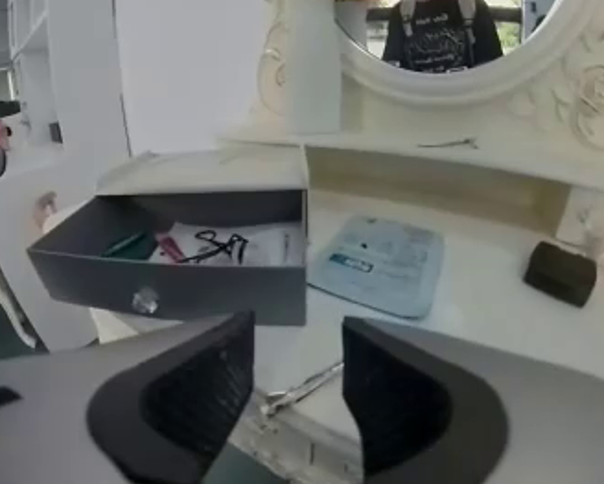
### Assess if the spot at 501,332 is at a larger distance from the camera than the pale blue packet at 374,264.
no

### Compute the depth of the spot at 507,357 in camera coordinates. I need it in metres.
0.071 metres

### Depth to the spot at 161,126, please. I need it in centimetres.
77.7 centimetres

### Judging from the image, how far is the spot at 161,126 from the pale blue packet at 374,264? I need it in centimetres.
82.2 centimetres

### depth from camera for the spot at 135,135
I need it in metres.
0.887 metres

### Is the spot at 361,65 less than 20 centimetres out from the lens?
no

